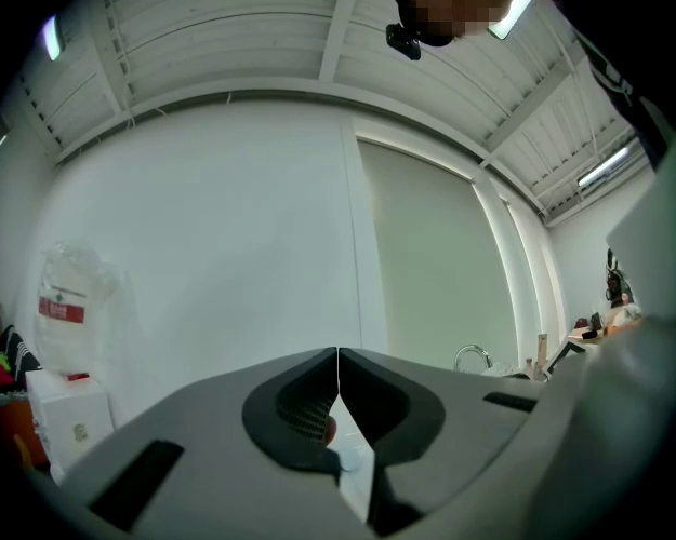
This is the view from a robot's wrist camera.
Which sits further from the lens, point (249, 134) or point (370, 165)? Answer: Point (370, 165)
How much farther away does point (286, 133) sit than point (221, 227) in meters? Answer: 0.261 m
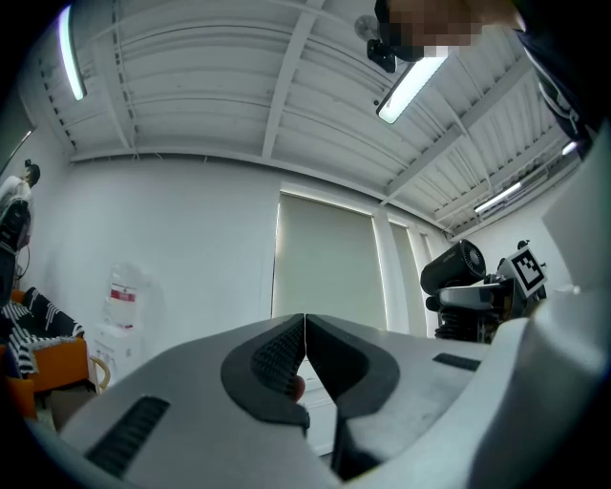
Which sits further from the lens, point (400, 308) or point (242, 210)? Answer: Point (400, 308)
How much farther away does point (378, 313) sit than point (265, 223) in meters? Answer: 0.304 m
